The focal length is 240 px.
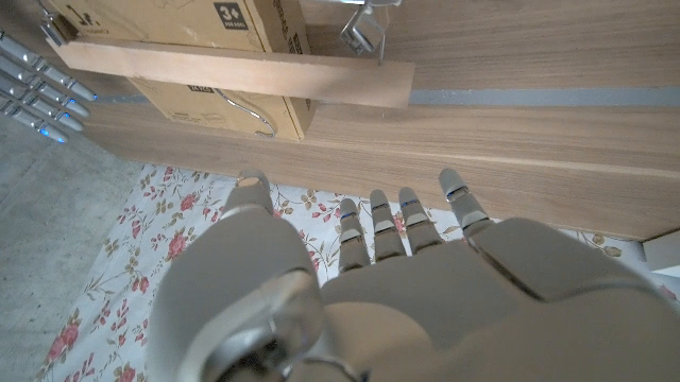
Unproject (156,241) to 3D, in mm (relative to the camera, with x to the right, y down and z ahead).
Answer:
(-508, 118, 674)

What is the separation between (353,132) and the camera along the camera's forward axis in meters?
0.346

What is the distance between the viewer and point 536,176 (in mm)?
318

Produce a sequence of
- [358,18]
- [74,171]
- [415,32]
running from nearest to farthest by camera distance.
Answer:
[358,18]
[415,32]
[74,171]

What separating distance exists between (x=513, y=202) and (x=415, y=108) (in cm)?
24.5

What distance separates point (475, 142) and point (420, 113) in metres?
0.082

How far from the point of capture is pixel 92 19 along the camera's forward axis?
0.210 metres

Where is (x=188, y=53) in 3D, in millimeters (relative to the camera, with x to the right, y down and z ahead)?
(-123, -111, 199)

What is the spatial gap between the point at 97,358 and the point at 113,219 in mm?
376

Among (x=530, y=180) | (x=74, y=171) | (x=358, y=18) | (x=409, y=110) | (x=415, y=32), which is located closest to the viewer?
(x=358, y=18)

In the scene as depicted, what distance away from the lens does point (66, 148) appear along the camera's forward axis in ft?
2.264

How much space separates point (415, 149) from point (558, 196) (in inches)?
8.51

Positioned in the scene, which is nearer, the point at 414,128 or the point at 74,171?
the point at 414,128

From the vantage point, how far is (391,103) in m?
0.178

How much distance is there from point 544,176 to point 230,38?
394 mm

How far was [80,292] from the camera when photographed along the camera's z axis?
26.76 inches

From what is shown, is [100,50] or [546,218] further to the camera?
[546,218]

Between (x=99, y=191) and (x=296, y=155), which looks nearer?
(x=296, y=155)

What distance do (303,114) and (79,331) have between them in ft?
2.778

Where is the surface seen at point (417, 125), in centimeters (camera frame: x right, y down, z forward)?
(10.5, -8.4, 30.2)

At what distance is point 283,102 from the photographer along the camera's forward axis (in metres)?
0.232

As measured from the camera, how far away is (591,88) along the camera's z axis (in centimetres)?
20.7

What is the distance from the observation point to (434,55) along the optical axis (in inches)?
8.68
